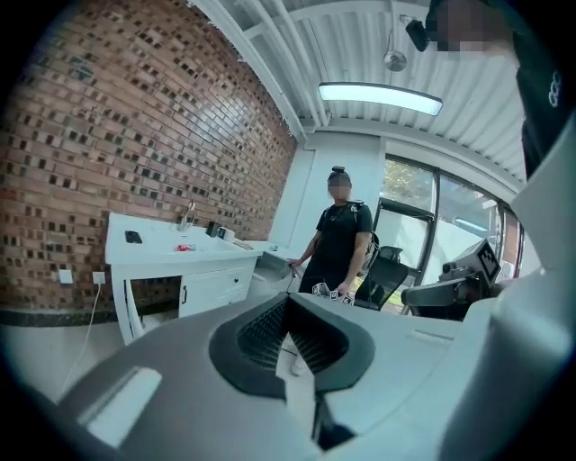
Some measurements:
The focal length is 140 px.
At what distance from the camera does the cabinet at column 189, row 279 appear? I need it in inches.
24.1 inches
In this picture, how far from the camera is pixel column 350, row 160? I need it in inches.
68.9 inches
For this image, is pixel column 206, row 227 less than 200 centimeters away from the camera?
Yes
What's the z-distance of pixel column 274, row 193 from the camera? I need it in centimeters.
193.2 centimeters
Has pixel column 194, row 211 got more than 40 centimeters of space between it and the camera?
Yes
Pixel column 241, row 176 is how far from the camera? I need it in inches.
51.6 inches
